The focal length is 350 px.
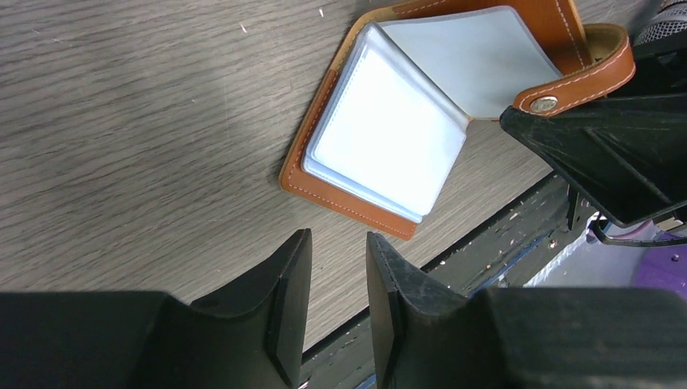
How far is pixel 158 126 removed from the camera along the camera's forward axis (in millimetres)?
126

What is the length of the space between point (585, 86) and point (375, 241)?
0.324ft

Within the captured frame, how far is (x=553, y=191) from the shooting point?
0.329 meters

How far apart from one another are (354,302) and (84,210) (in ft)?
0.499

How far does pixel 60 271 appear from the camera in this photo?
123 millimetres

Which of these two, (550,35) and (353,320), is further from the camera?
(353,320)

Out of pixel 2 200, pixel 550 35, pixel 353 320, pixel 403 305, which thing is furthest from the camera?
pixel 353 320

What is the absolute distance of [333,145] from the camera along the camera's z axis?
0.159 meters

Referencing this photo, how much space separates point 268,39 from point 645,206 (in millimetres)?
187

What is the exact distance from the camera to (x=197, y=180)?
0.140m

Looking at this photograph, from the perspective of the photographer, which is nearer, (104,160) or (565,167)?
(104,160)

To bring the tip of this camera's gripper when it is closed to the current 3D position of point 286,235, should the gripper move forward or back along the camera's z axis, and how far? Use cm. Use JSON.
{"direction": "forward", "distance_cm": 2.4}

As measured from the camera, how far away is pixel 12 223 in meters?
0.111

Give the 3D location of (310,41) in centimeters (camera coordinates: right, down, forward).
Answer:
(-1.4, -6.5, 14.7)

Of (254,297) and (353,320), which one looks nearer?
(254,297)

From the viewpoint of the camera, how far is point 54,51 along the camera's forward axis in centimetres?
10.3

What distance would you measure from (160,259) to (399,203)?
0.119 m

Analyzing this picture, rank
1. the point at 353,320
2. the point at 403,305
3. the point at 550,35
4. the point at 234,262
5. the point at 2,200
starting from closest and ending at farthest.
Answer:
the point at 403,305, the point at 2,200, the point at 550,35, the point at 234,262, the point at 353,320

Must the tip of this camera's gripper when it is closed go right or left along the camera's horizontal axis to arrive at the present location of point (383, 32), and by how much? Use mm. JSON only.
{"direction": "right", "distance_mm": 21}

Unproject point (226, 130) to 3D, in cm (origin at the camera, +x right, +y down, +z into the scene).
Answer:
(-4.7, -2.6, 14.0)

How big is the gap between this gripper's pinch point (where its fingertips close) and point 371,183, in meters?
0.041

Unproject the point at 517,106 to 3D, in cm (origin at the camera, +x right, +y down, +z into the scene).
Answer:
(7.2, -3.7, 14.5)

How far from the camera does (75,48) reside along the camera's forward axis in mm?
106

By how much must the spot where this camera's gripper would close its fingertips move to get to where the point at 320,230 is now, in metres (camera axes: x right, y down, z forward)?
(-0.009, 0.000, 0.035)

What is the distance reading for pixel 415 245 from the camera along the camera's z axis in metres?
0.236

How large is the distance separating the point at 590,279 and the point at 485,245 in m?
0.310

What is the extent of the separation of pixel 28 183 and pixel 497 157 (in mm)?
260
